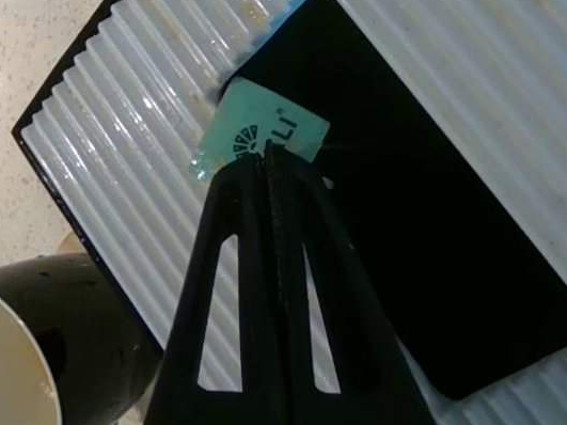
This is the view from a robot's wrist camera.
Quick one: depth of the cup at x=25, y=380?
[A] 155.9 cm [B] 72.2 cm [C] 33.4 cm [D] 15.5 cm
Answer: C
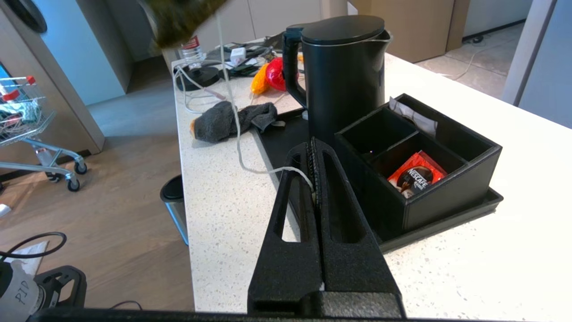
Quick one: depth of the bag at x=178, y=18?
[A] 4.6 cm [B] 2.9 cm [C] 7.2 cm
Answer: C
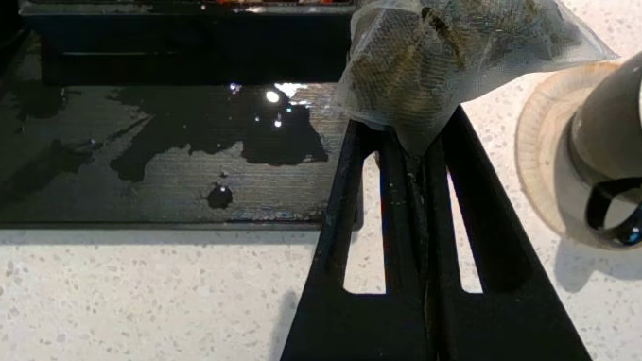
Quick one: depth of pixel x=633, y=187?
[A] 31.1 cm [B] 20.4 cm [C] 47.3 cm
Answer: A
